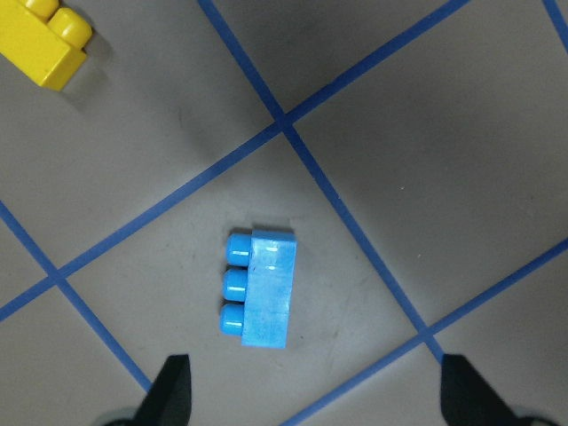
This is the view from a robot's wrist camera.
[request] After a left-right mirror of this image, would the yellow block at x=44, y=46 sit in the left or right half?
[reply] right
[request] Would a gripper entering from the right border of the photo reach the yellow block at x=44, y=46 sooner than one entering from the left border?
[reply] no
